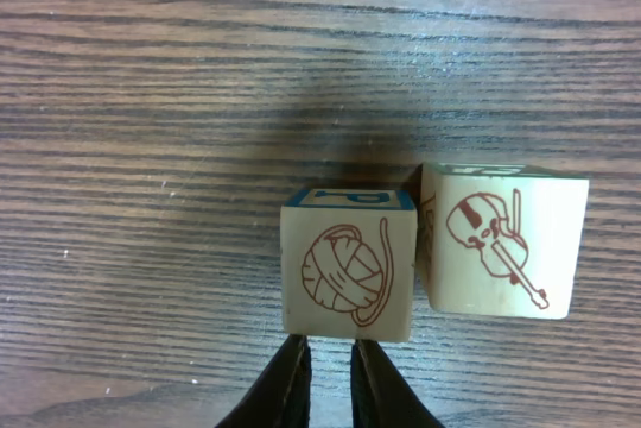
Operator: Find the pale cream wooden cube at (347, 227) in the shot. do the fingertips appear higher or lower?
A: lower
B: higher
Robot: A: lower
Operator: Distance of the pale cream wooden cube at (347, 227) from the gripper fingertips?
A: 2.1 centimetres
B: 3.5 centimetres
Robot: B: 3.5 centimetres
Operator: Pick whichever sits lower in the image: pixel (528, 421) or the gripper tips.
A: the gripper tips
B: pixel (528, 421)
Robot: B: pixel (528, 421)
